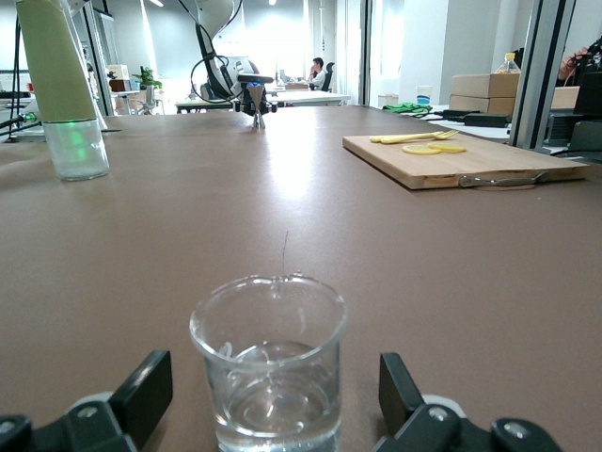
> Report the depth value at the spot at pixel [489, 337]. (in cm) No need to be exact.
roughly 19 cm
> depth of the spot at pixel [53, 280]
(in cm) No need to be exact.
roughly 26 cm
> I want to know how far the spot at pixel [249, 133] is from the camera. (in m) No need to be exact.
roughly 0.95 m
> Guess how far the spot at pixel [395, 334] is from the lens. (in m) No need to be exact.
roughly 0.19 m
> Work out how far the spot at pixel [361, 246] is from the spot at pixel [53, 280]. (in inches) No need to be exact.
roughly 9 in
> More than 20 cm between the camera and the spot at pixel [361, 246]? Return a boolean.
true
